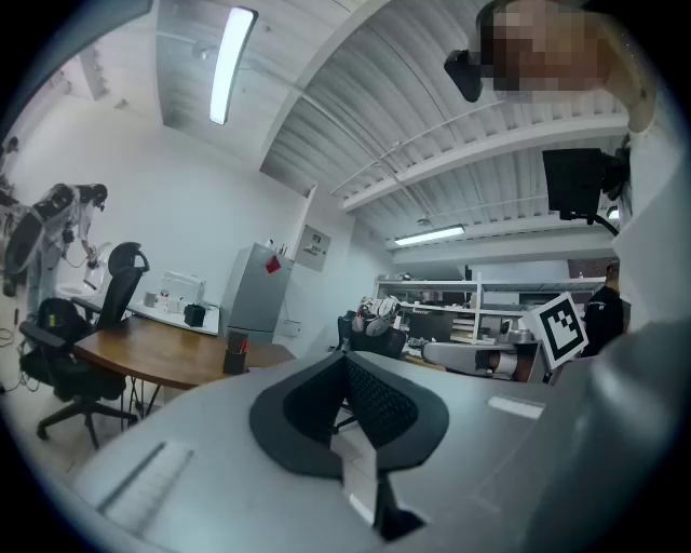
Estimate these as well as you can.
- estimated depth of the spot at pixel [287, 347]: 2.085 m.
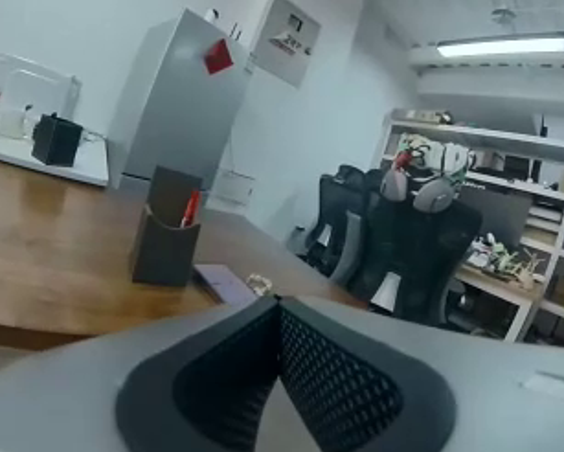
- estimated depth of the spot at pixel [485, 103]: 2.783 m.
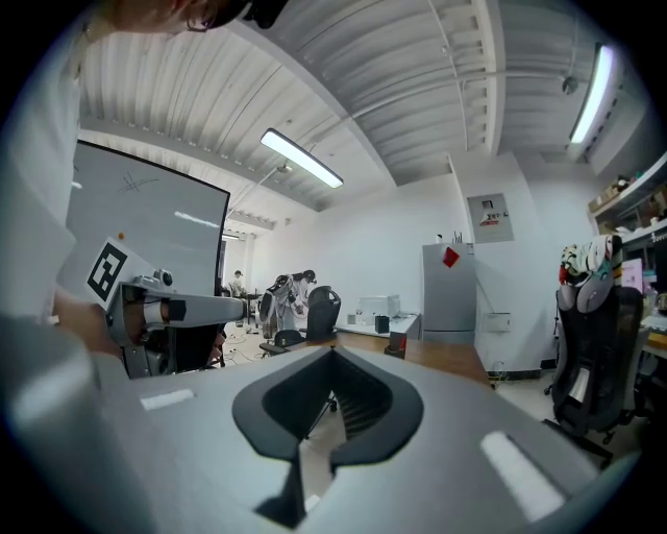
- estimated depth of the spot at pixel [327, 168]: 1.749 m.
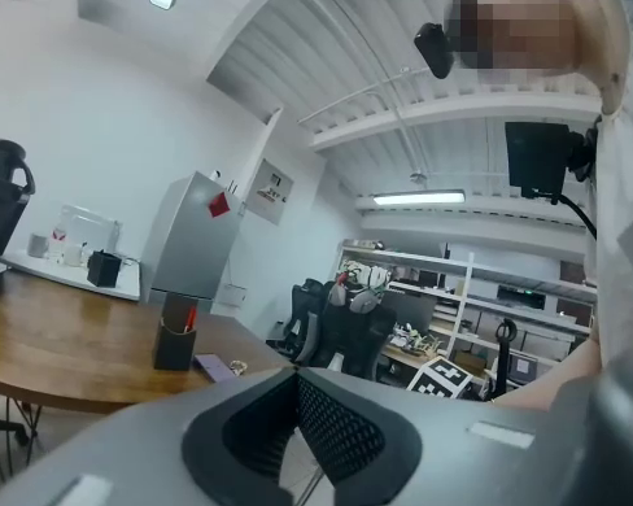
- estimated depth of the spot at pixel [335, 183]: 3.241 m.
